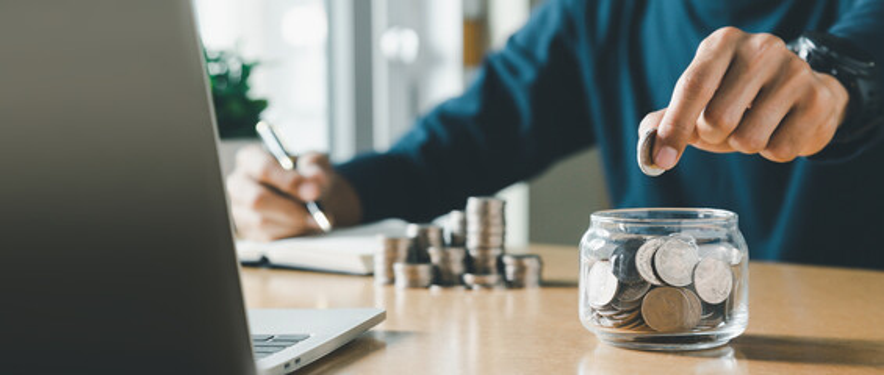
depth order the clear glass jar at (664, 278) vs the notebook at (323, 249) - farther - the notebook
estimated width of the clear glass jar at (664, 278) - 9 cm
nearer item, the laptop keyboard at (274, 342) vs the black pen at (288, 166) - the laptop keyboard
